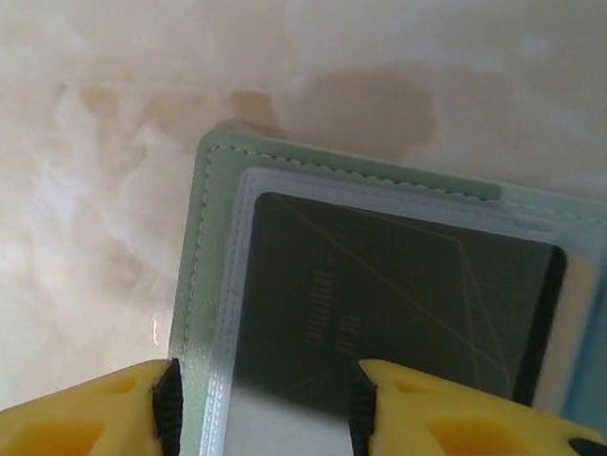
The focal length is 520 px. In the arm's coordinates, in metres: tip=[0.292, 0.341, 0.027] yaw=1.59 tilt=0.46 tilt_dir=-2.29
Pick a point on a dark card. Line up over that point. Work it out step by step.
Dark card: at (394, 289)
Going straight down, the gripper lands at: (292, 347)
Offset right in the image ≈ 0.020 m
Offset up in the image ≈ 0.016 m
Image right, in the arm's axes = (cos(yaw), sin(yaw)) = (cos(1.59), sin(1.59)) = (-0.019, 1.000)
Image up, in the arm's axes = (-sin(yaw), cos(yaw)) = (-1.000, -0.019)
Move = offset right × image right + offset up × image up = 0.020 × (-0.019, 1.000) + 0.016 × (-1.000, -0.019) = (-0.016, 0.020) m
Goal = tip + move = (0.292, 0.341) + (-0.016, 0.020) = (0.276, 0.361) m
Length of the move = √((-0.016)² + 0.020²) = 0.026 m
Lined up to begin with (within 0.02 m)? 0.026 ≥ 0.02, so no
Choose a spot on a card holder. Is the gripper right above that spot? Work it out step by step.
Card holder: at (195, 250)
Going straight down, the gripper lands at: (292, 347)
Offset right in the image ≈ -0.023 m
Offset up in the image ≈ 0.018 m
Image right, in the arm's axes = (cos(yaw), sin(yaw)) = (cos(1.59), sin(1.59)) = (-0.019, 1.000)
Image up, in the arm's axes = (-sin(yaw), cos(yaw)) = (-1.000, -0.019)
Move = offset right × image right + offset up × image up = -0.023 × (-0.019, 1.000) + 0.018 × (-1.000, -0.019) = (-0.018, -0.023) m
Goal = tip + move = (0.292, 0.341) + (-0.018, -0.023) = (0.274, 0.318) m
Length of the move = √((-0.018)² + (-0.023)²) = 0.029 m
Lined up (within 0.02 m)? 0.029 ≥ 0.02, so no
